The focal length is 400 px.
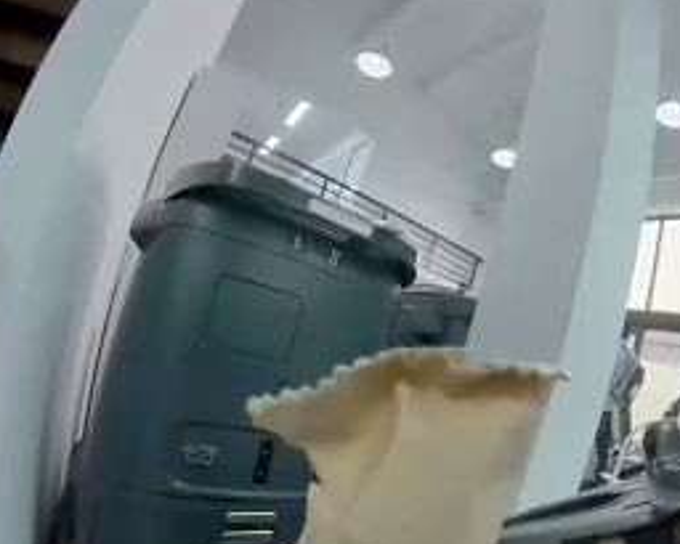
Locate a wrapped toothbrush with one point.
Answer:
(415, 489)

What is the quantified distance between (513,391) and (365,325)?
0.752 metres

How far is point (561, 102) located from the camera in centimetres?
81.0

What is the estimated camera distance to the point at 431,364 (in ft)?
0.192

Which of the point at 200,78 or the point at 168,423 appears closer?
the point at 168,423

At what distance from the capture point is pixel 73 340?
3.025ft

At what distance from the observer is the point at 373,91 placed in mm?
5721

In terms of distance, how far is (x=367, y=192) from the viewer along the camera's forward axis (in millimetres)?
6147

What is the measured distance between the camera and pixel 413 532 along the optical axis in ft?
0.172

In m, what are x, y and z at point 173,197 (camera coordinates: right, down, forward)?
(-0.284, -0.134, 0.695)

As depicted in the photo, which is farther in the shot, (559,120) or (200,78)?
(200,78)

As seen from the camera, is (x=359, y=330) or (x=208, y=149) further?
(x=208, y=149)

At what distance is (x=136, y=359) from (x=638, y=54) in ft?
3.958

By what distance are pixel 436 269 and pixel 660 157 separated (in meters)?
3.657

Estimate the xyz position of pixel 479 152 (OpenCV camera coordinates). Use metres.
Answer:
(2.223, -2.036, 6.437)

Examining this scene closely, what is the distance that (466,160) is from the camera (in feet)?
21.274

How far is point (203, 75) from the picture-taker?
1.871 meters

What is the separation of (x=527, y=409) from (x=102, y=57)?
0.677 metres
